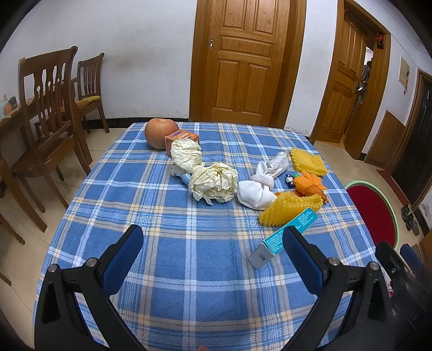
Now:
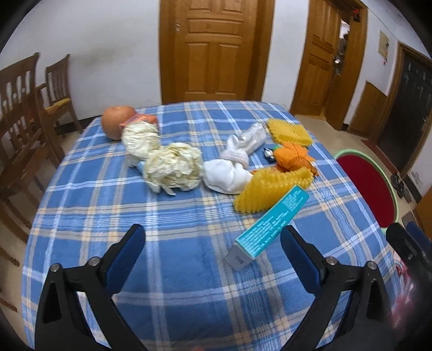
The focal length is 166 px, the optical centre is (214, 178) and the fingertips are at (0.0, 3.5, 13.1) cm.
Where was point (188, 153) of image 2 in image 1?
[229, 173]
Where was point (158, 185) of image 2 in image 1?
[201, 195]
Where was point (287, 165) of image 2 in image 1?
[303, 191]
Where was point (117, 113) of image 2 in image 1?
[161, 126]
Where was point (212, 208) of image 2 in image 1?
[241, 219]
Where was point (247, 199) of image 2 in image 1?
[271, 214]
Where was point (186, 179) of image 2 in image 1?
[224, 193]
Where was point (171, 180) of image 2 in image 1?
[211, 192]
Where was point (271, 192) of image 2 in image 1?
[290, 211]
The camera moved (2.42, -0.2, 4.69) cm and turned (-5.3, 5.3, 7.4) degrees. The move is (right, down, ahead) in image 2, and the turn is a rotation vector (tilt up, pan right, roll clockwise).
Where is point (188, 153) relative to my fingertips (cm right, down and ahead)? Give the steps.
Match in image 1: (229, 173)
Lens distortion: small
Corrected for the turn = (229, 173) rotated by (5.3, -5.3, -7.4) degrees = (212, 157)
Shift in x = 212 - 188 = 24 px
Pixels from centre = 212 - 214 = -2 px
Depth = (focal length · move right - pixels from centre · move ahead) / shift = (166 · 2.42 - (-2) · 4.69) / 24 = (401.72 - (-9.38)) / 24 = 411.1 / 24 = 17.1 cm
Right of the camera = (x - centre x) · depth / focal length = (188 - 214) · 17.1 / 166 = -2.7 cm
Down from the camera = (y - centre y) · depth / focal length = (153 - 178) · 17.1 / 166 = -2.6 cm
From the fingertips = (right, down, depth) - fingertips = (-2.7, -2.6, 17.1) - (0.0, 3.5, 13.1) = (-2.7, -6.1, 4.0) cm
Between the fingers? no
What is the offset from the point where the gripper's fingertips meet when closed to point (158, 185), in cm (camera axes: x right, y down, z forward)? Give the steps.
Match in image 1: (201, 195)
Lens distortion: small
Corrected for the turn = (201, 195) rotated by (5.3, -5.3, -7.4) degrees = (187, 182)
Shift in x = 187 - 158 = 29 px
Pixels from centre = 187 - 214 = -27 px
Depth = (focal length · move right - pixels from centre · move ahead) / shift = (166 · 2.42 - (-27) · 4.69) / 29 = (401.72 - (-126.63)) / 29 = 528.35 / 29 = 18.2 cm
Right of the camera ≈ -6.3 cm
Down from the camera ≈ 0.7 cm
From the fingertips = (right, down, depth) - fingertips = (-6.3, 0.7, 18.2) - (0.0, 3.5, 13.1) = (-6.3, -2.8, 5.1) cm
Between the fingers? no
